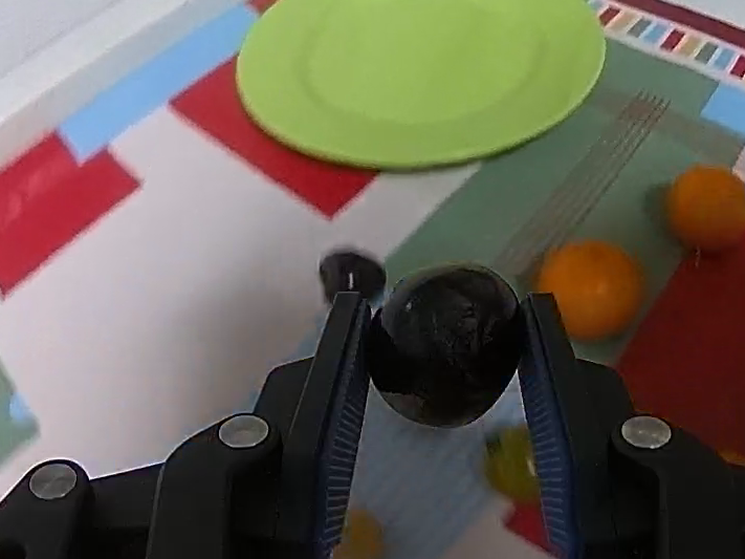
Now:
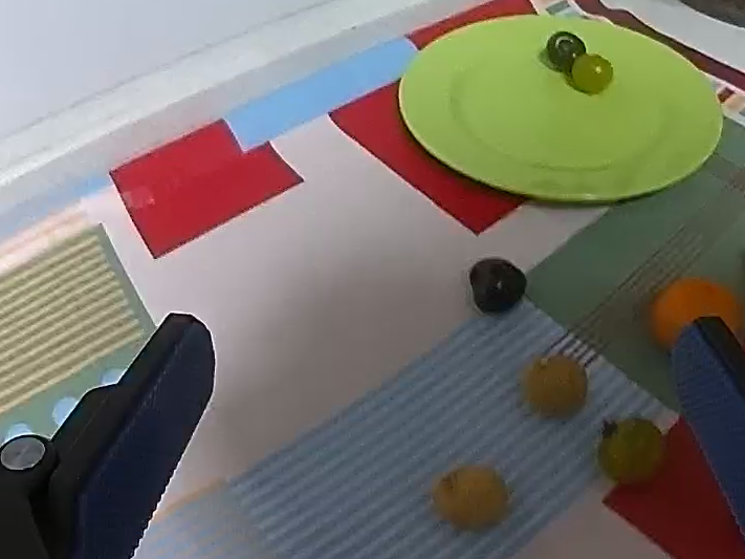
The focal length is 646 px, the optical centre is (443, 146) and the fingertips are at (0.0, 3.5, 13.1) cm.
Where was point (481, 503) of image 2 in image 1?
[362, 540]
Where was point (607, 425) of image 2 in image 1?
[492, 436]
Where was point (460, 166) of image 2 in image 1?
[309, 142]
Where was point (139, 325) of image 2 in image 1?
out of view
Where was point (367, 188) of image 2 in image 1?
[210, 182]
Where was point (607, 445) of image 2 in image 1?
[494, 459]
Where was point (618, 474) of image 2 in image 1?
[513, 492]
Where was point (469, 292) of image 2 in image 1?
[321, 291]
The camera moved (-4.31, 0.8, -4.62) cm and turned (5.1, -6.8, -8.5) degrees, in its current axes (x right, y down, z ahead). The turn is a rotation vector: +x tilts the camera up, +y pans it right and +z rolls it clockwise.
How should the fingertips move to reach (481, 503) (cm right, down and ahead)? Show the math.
In image 1: (362, 540)
Lens distortion: too large to triangulate
Estimated depth ≈ 21.5 cm
Right of the camera ≈ 1.4 cm
Down from the camera ≈ 13.4 cm
Offset = (right, down, depth) - fingertips = (1.4, 13.4, 21.5) - (0.0, 3.5, 13.1) = (1.4, 9.9, 8.4) cm
Would closing now pinch that exact spot? no
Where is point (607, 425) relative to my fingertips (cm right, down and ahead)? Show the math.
In image 1: (492, 436)
Lens distortion: significant, but it mostly cancels in the depth
With the camera's turn undone = (492, 436) rotated by (-5.1, 6.8, 8.5) degrees = (523, 523)
Parallax in y = 523 - 425 = 98 px
Pixels from centre = 523 - 146 = 377 px
Depth = (focal length × move down - pixels from centre × move ahead) / parallax = (646 × 0.8 - 377 × (-4.62)) / 98 = (516.8 - (-1741.74)) / 98 = 2258.54 / 98 = 23.0 cm
Right of the camera ≈ 6.4 cm
Down from the camera ≈ 10.9 cm
Offset = (right, down, depth) - fingertips = (6.4, 10.9, 23.0) - (0.0, 3.5, 13.1) = (6.4, 7.4, 9.9) cm
Would closing now pinch that exact spot? no
